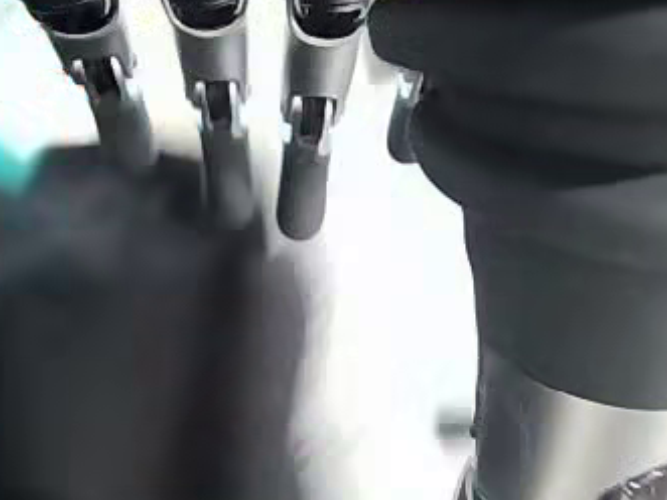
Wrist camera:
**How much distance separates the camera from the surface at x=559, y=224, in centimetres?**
6.7 centimetres from the camera.

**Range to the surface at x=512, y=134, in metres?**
0.066 metres from the camera.

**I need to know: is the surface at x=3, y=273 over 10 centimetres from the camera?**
yes

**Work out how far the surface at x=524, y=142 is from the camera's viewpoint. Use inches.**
Somewhere near 2.6 inches.

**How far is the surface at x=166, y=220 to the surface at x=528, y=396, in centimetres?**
That's roughly 13.2 centimetres.

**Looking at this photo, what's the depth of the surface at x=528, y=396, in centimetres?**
That's 10.1 centimetres.

